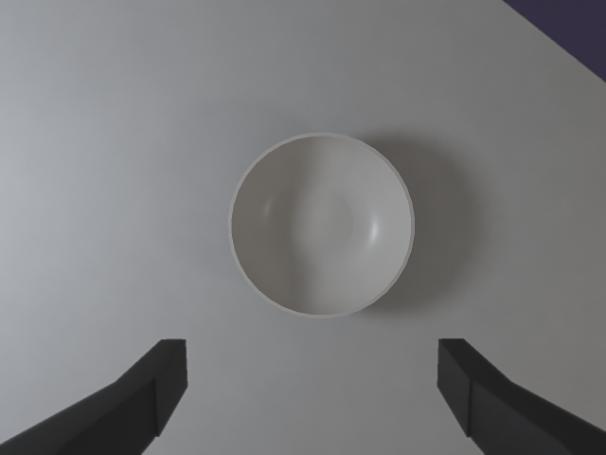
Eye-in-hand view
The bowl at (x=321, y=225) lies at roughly 41 cm from the camera.
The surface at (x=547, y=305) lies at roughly 42 cm from the camera.
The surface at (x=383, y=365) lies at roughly 43 cm from the camera.
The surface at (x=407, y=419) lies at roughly 43 cm from the camera.
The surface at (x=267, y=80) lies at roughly 41 cm from the camera.
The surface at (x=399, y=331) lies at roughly 43 cm from the camera.
